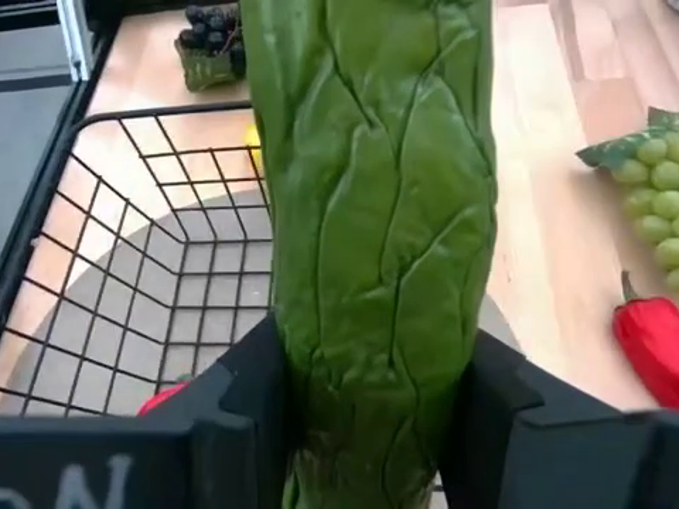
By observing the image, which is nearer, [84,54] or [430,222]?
[430,222]

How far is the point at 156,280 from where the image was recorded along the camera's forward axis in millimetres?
359

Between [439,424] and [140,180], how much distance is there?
1.320 ft

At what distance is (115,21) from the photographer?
1.750 ft

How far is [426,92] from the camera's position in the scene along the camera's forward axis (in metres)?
0.07

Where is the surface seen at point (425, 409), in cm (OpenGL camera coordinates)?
(1.5, -2.7, -8.1)

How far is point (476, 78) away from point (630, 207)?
0.31 m

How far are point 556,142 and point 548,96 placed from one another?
51mm

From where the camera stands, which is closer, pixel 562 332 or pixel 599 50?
pixel 562 332

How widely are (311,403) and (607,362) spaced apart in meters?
0.28

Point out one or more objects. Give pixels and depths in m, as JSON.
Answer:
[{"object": "green cucumber", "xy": [378, 211], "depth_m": 0.070}]

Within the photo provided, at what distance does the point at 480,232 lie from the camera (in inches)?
2.86

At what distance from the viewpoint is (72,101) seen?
1.565 ft

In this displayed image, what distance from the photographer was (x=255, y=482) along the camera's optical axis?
6.4cm

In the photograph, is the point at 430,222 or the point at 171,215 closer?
the point at 430,222

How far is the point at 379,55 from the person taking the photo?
6.4 centimetres

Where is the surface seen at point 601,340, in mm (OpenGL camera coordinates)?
(169, -55, -308)

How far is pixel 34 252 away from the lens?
1.292 ft
